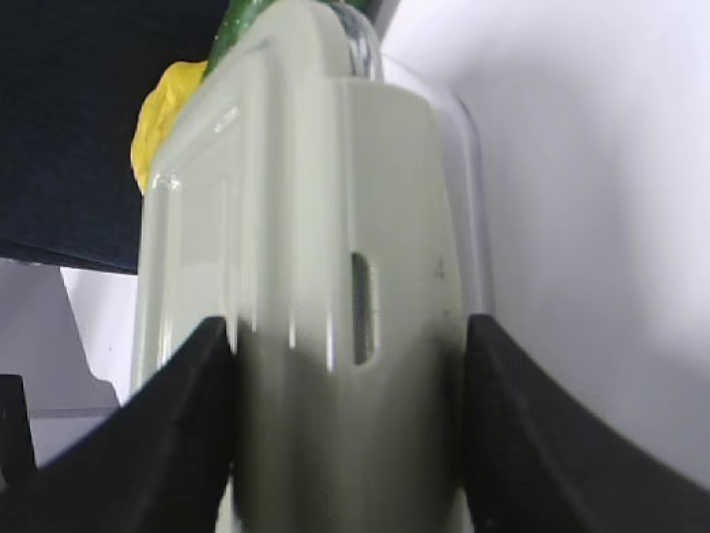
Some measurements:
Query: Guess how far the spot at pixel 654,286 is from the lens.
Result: Approximately 12.8cm
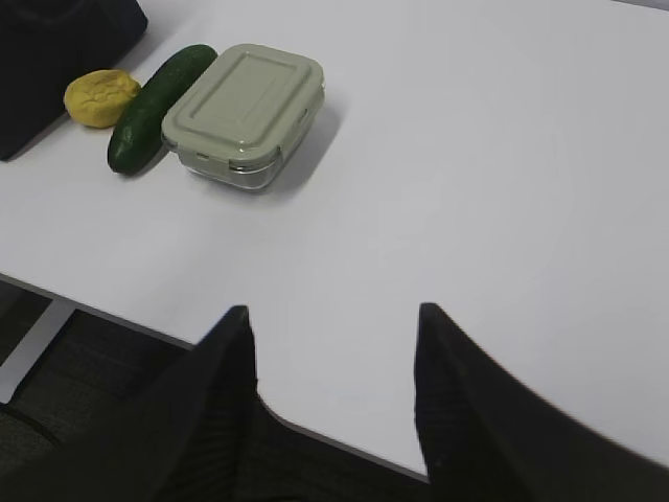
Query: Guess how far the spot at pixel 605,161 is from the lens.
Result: Approximately 46.1cm
